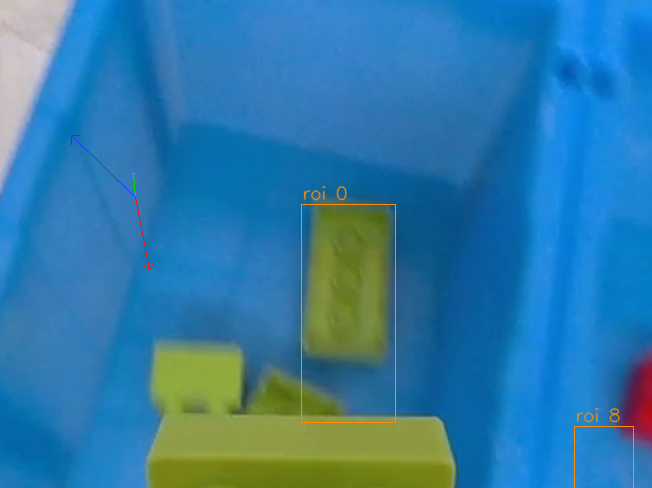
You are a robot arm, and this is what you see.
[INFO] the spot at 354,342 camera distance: 29 cm
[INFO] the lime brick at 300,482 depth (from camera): 7 cm
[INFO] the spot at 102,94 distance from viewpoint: 24 cm
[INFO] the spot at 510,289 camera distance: 21 cm
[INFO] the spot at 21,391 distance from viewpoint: 21 cm
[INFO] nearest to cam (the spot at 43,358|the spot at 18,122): the spot at 43,358
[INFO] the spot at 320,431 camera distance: 8 cm
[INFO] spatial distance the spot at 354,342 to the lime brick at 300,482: 22 cm
